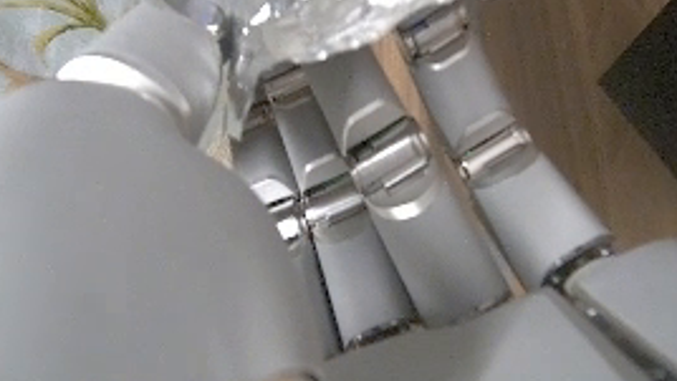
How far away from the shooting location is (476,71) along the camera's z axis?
4.25 inches

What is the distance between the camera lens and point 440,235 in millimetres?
101

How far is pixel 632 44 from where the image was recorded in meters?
0.29

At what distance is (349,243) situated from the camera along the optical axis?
0.355ft

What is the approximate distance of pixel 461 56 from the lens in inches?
4.26

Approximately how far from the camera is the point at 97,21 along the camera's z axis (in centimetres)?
50.7

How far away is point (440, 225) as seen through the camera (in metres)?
0.10
